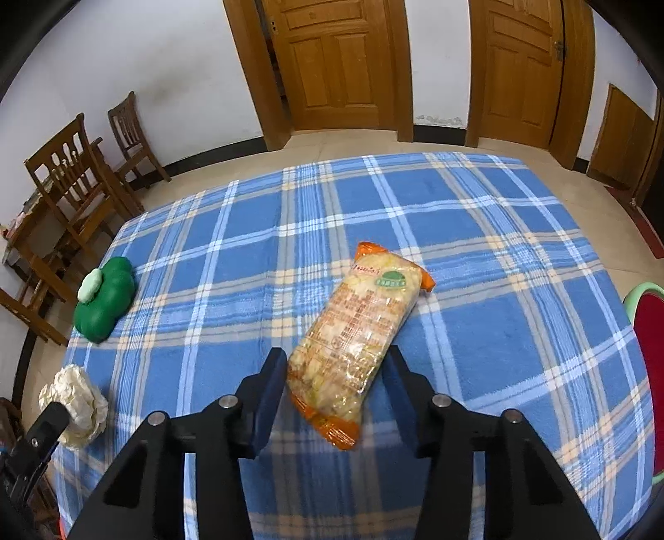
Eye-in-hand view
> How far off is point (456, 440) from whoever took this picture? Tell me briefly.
Judging by eye, point (456, 440) is 57 mm from the camera.
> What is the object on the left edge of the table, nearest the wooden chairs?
It is a green, rounded, lobed object with a pale green knob on one side.
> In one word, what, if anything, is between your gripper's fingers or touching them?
Packet
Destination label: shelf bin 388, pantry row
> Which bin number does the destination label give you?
Bin 388
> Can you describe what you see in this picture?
A clear and orange snack packet lies on a table with a blue plaid cloth near black gripper fingers, alongside a green lobed object and a crumpled whitish object, with wooden chairs and doors in the background.
